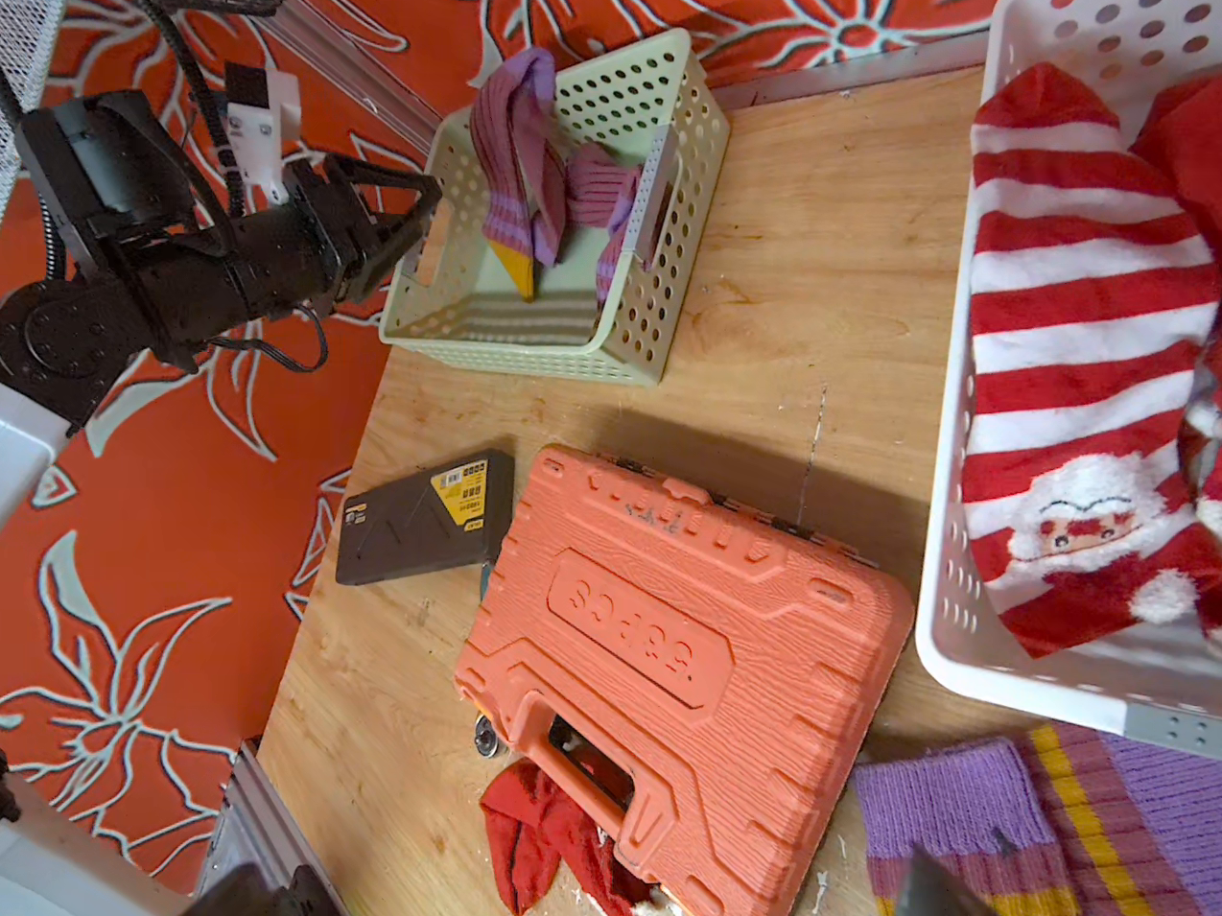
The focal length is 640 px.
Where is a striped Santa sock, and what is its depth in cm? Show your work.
Location: (1082, 317)
Edges: (1088, 87), (1091, 639)
Apparent span = √((1091 - 1088)² + (639 - 87)²) = 552 px
Physical span ≈ 21.4 cm
Depth = focal length × physical span / apparent span = 640 × 21.4 / 552 = 24.8 cm
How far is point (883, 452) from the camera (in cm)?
36.4
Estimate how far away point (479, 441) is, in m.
0.612
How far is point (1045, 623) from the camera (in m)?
0.263
